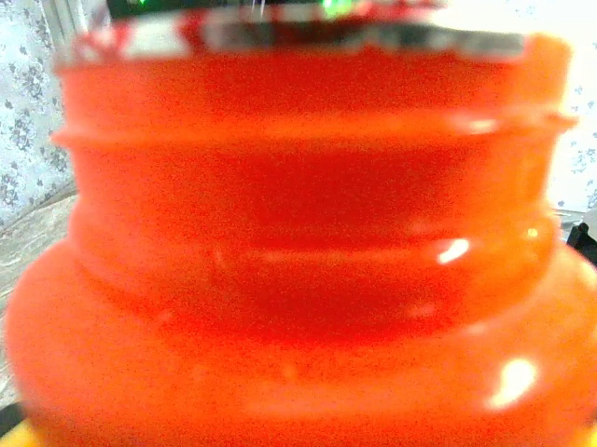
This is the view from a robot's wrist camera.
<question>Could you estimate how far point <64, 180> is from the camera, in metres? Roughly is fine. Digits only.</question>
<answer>0.66</answer>
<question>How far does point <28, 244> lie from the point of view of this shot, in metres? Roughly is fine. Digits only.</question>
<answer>0.50</answer>
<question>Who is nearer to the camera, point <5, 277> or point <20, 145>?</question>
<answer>point <5, 277></answer>
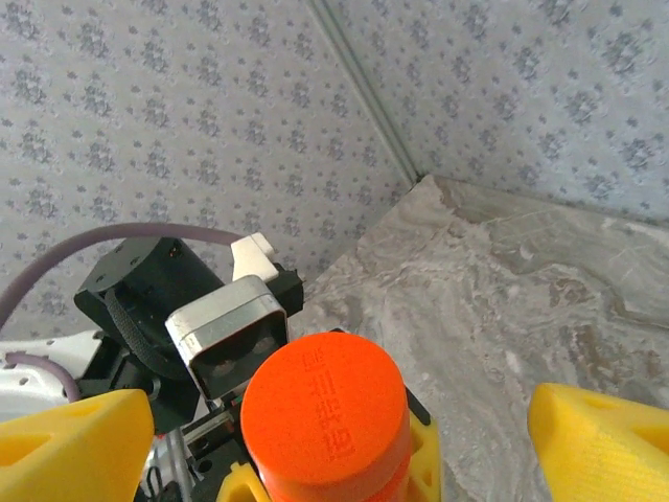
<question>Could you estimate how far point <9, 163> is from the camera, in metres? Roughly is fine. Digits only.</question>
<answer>0.61</answer>
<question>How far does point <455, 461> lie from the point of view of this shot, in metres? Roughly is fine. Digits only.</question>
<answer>0.45</answer>
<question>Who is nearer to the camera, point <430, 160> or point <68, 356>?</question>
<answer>point <68, 356></answer>
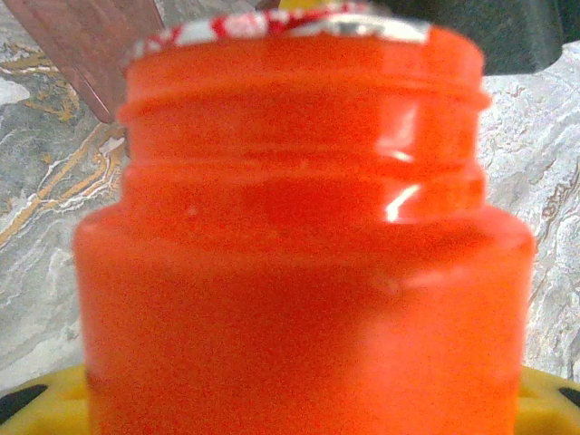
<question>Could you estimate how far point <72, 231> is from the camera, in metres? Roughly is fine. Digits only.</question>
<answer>0.11</answer>
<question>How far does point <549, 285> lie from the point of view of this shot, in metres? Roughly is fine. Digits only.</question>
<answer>0.20</answer>
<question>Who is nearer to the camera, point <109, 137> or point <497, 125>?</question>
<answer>point <109, 137></answer>
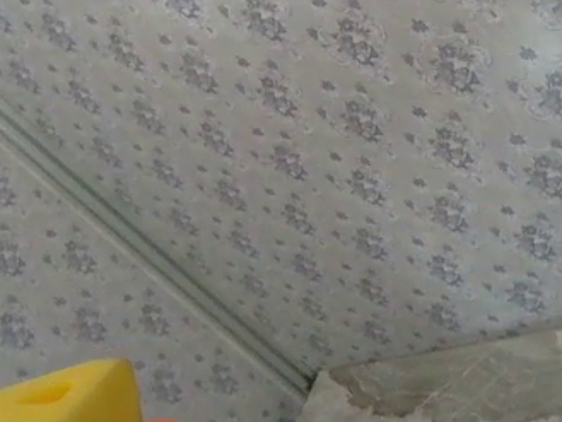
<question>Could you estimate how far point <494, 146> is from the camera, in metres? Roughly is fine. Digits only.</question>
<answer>0.56</answer>
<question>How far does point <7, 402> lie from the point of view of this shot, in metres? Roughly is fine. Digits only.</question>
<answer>0.08</answer>
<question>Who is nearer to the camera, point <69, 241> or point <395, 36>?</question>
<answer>point <395, 36></answer>
